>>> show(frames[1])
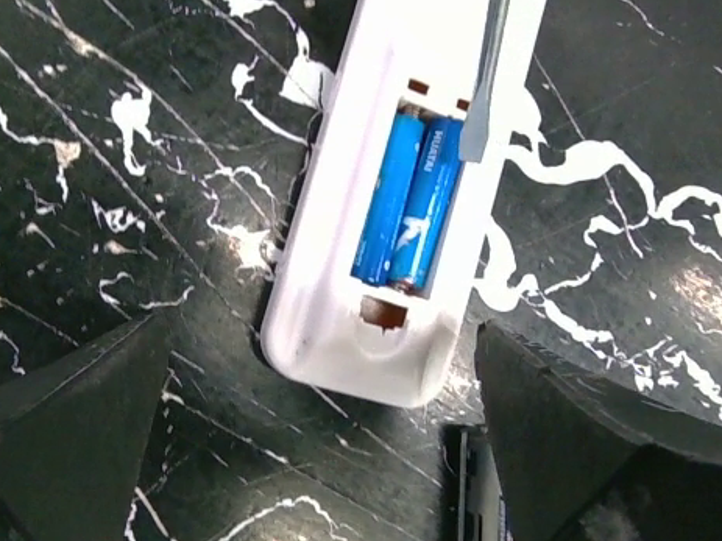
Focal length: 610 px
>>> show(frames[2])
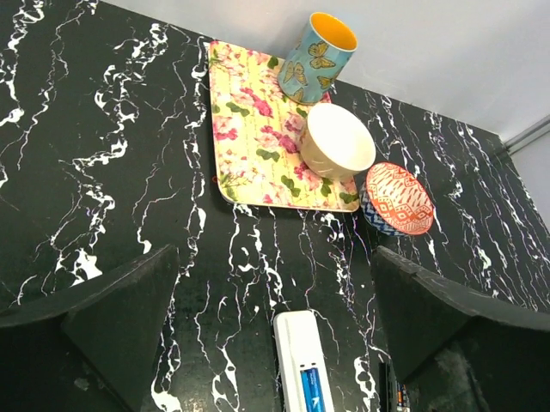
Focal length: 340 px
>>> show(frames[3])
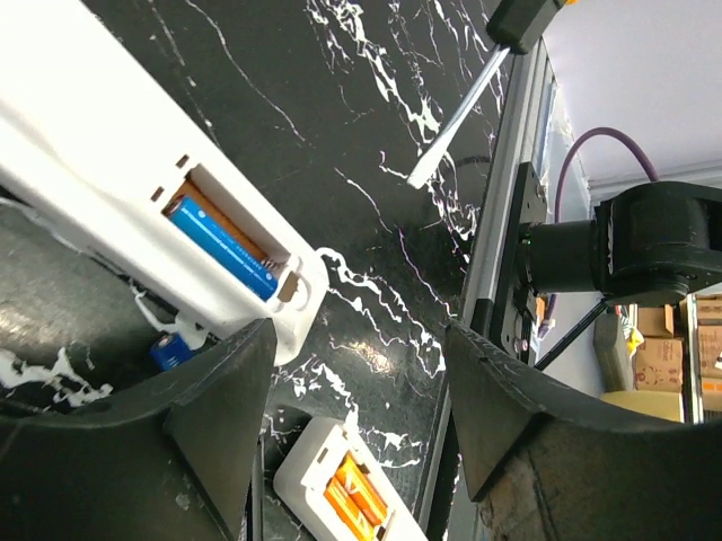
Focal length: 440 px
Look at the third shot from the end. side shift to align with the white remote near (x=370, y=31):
Right 1.3 centimeters
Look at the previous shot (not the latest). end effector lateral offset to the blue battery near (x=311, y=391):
Right 3.7 centimeters
